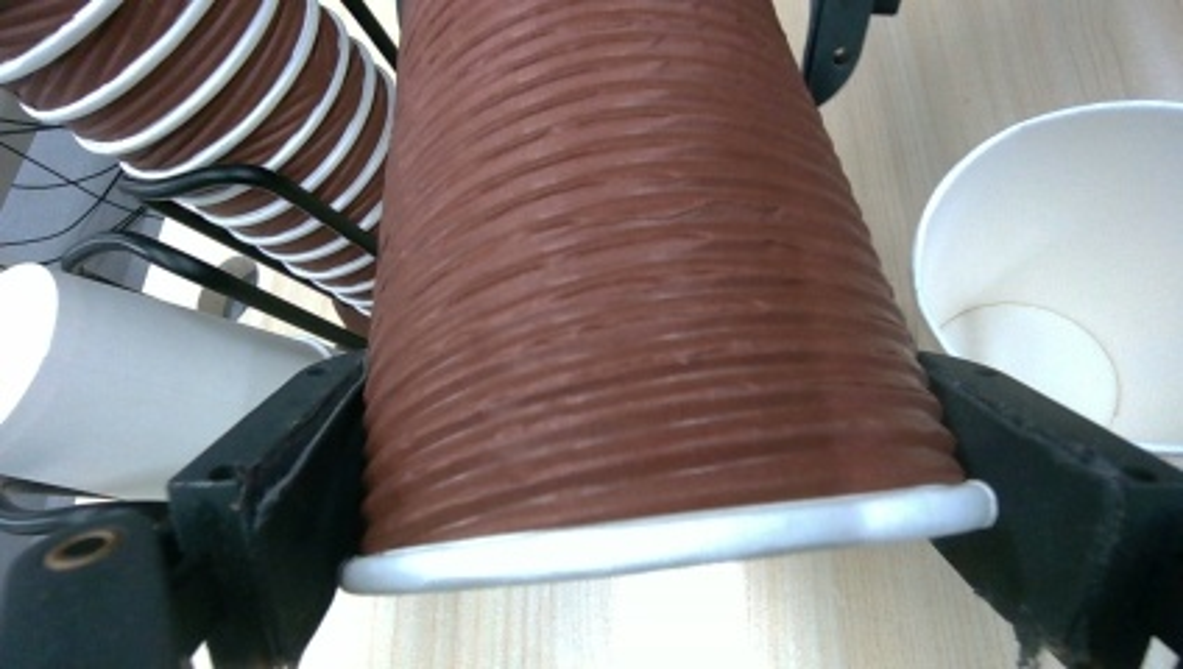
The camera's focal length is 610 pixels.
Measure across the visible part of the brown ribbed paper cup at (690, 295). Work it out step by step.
Real span ≈ 6.7 cm
Edges: (375, 295), (891, 295)
Span in the image = 891 - 375 = 516 px
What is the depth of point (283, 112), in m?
0.19
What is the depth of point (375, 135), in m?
0.21
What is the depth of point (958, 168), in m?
0.14
